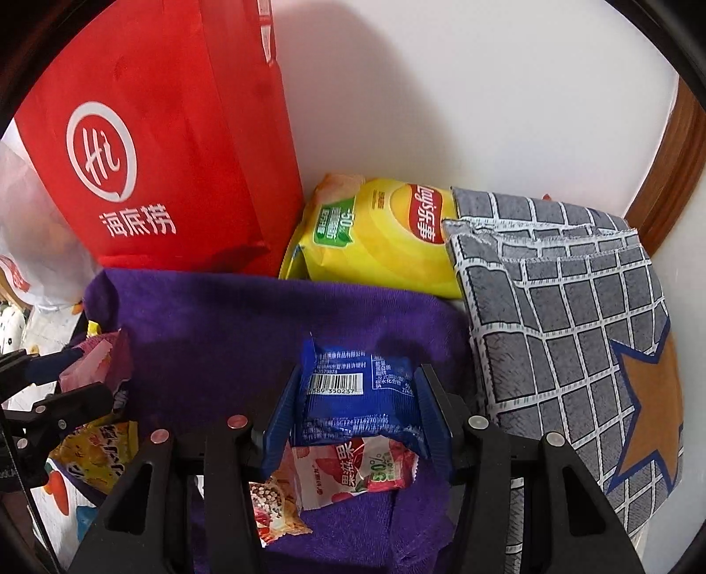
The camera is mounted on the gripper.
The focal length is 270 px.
In this photo, of the red-and-white fruit packet @ (x=353, y=477) and the blue packet @ (x=358, y=389), the more distant one is the red-and-white fruit packet.
The spot at pixel (x=562, y=302) sits 0.175 meters from the camera.
The distance separating the red-and-white fruit packet @ (x=353, y=477) and the blue packet @ (x=358, y=389) is roughly 0.068 meters.
From where the picture was taken, the folded grey checked cloth @ (x=574, y=331) is about 0.165 meters away.
The spot at pixel (x=328, y=138) has a depth from the camera of 0.220 meters.
Of the two, the spot at pixel (x=380, y=504) and the spot at pixel (x=419, y=101), the farther is the spot at pixel (x=419, y=101).
The spot at pixel (x=197, y=215) lies at roughly 0.144 meters from the camera.
